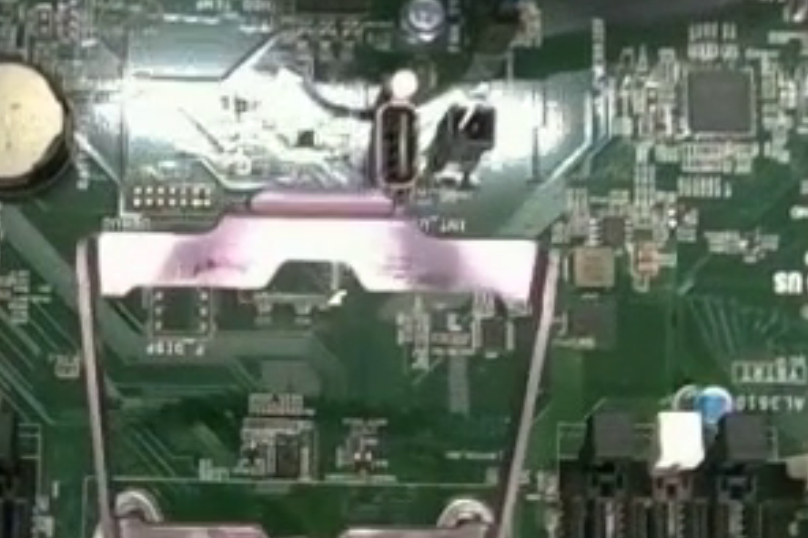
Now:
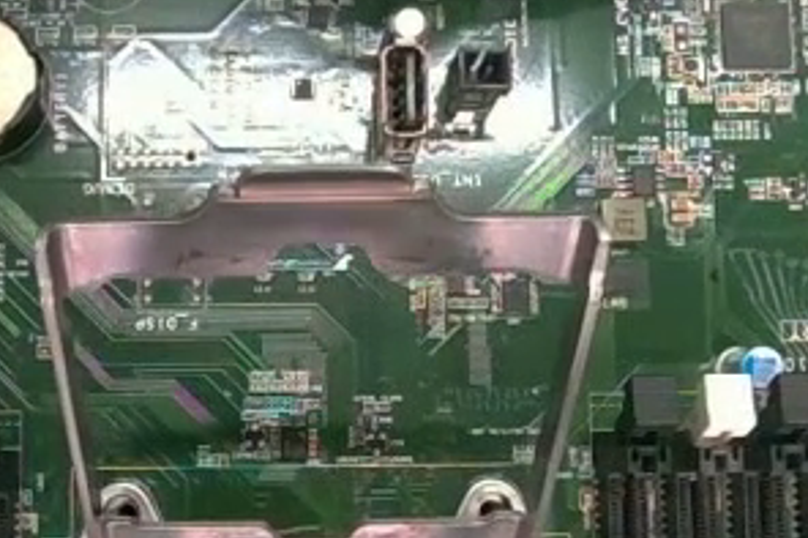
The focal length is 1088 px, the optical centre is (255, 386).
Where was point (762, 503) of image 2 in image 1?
[710, 528]
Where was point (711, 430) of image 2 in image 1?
[663, 461]
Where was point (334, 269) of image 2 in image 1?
[328, 303]
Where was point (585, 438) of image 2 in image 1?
[551, 464]
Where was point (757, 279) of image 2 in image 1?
[713, 324]
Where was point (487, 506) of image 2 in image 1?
[461, 521]
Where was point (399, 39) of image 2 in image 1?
[394, 99]
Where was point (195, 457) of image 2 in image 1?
[197, 470]
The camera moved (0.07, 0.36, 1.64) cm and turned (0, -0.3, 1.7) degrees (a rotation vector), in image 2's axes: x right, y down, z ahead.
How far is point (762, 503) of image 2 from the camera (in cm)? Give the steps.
Match in image 1: (710, 528)
Lens distortion: small
Corrected for the turn = (710, 528) rotated by (0, 0.3, -1.7) degrees = (721, 515)
Shift in x = 721 − 762 = -41 px
Pixels from centre = 721 − 255 = 466 px
Depth = (focal length × move right − pixels from centre × move ahead) / shift = (1088 × 0.07 − 466 × 1.64) / (-41) = (76.16 − 764.24) / (-41) = -688.08 / (-41) = 16.8 cm
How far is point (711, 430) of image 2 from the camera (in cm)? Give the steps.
Match in image 1: (663, 461)
Lens distortion: small
Corrected for the turn = (663, 461) rotated by (0, 0.3, -1.7) degrees = (672, 449)
Shift in x = 672 − 711 = -39 px
Pixels from centre = 672 − 255 = 417 px
Depth = (focal length × move right − pixels from centre × move ahead) / shift = (1088 × 0.07 − 417 × 1.64) / (-39) = (76.16 − 683.88) / (-39) = -607.72 / (-39) = 15.6 cm
